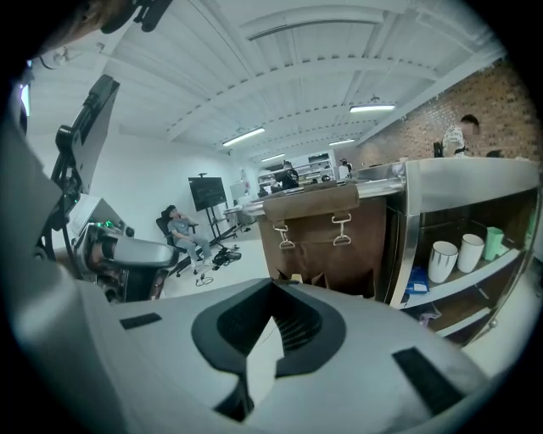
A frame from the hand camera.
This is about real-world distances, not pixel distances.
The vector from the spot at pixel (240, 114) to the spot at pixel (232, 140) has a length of 0.9 m.
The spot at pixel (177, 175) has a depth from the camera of 2.5 m.
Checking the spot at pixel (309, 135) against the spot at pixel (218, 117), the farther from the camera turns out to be the spot at pixel (309, 135).
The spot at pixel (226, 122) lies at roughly 2.6 m from the camera.
